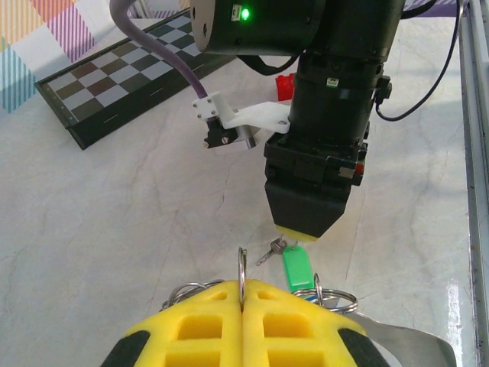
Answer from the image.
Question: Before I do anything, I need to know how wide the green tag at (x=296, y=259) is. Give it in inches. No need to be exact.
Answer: Just about 1 in.

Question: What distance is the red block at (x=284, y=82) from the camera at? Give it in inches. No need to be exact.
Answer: The red block at (x=284, y=82) sits about 16 in away.

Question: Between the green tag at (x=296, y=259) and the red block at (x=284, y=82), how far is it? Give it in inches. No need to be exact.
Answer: Best guess: 10 in.

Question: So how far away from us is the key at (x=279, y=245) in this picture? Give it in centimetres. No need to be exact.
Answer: Roughly 29 cm from the viewpoint.

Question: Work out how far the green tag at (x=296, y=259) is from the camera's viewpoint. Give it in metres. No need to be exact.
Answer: About 0.27 m.

